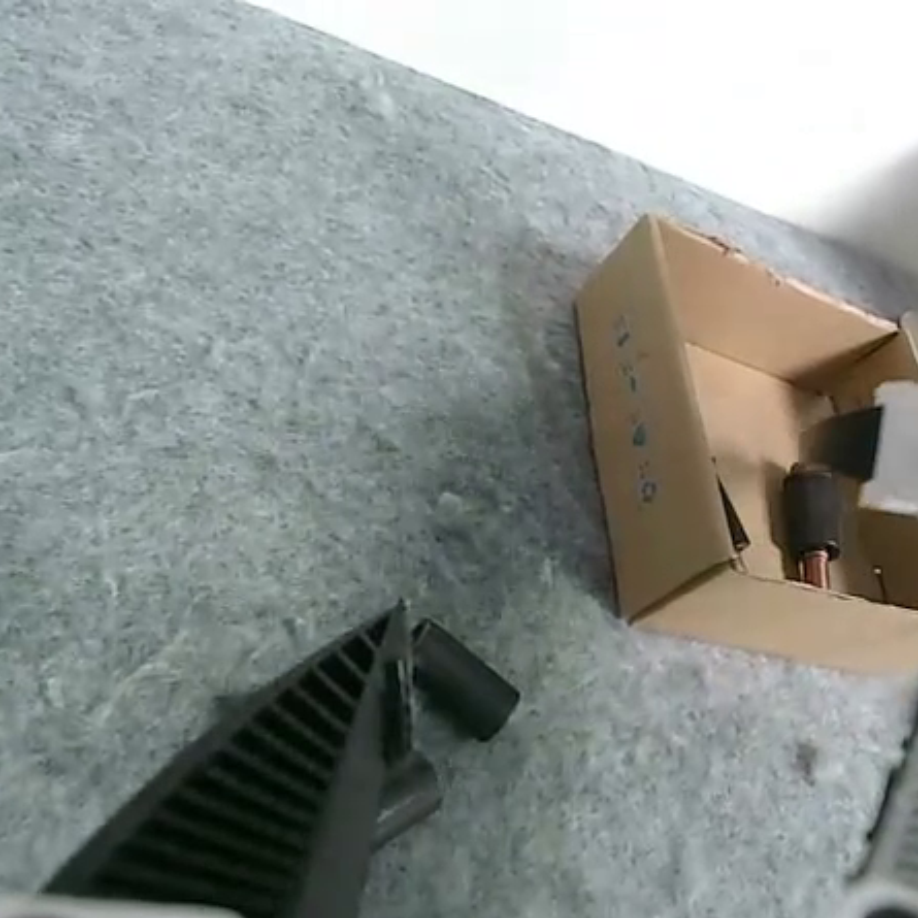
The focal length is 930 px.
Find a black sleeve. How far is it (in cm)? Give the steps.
Pixel: (467, 681)
Edge pixels: (433, 706), (477, 656)
Apparent size = sqrt((477 - 433)^2 + (706 - 656)^2) = 67 px
True size: about 1.8 cm
Distance = focal length * true size / apparent size = 930 * 1.8 / 67 = 25.0 cm
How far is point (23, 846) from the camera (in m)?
0.20
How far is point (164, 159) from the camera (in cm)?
31.5
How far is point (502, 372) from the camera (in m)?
0.35
